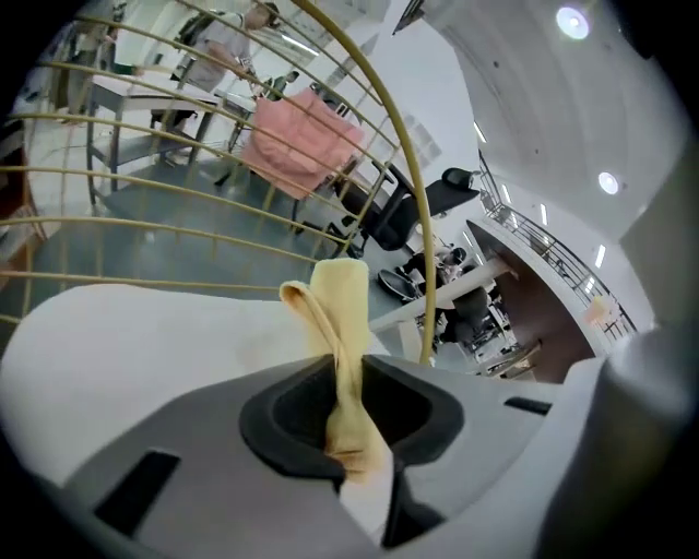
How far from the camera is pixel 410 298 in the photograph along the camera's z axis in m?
1.51

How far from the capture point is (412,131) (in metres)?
2.22

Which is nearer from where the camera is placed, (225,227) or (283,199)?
(225,227)

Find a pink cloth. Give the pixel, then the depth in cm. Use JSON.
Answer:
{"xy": [301, 142], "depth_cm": 101.2}

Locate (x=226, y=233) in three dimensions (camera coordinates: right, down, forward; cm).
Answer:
(-64.1, -21.9, 74.3)

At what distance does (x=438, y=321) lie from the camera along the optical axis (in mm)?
2017

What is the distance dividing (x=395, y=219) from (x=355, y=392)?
1.10m

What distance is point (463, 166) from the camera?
2.59 m

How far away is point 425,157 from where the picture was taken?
2515 mm

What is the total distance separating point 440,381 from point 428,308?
0.17 m

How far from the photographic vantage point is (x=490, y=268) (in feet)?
1.03

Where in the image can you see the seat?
[132, 339]

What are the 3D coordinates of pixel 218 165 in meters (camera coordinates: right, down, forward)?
(-1.043, -0.887, 0.980)

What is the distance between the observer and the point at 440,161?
254.2 centimetres

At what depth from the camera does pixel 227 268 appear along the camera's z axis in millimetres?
653

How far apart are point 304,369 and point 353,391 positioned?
0.04 m

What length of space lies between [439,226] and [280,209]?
12.195 ft

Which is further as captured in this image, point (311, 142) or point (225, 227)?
point (311, 142)

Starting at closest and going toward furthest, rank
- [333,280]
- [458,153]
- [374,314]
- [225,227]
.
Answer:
[333,280] → [225,227] → [374,314] → [458,153]
